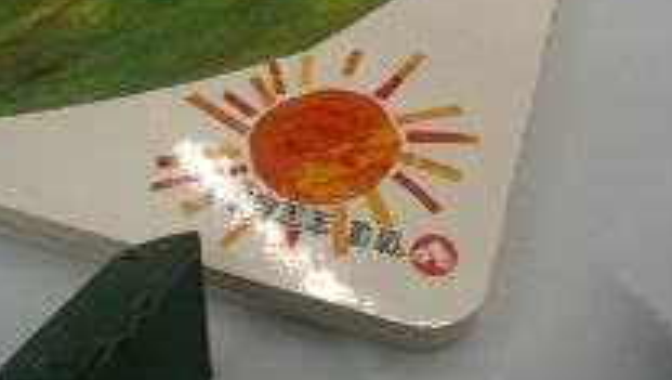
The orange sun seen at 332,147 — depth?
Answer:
115 millimeters
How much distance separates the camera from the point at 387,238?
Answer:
107 millimeters
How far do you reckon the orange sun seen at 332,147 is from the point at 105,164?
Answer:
36 millimeters
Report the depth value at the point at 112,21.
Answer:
132 millimeters
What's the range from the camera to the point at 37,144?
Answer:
118 millimeters
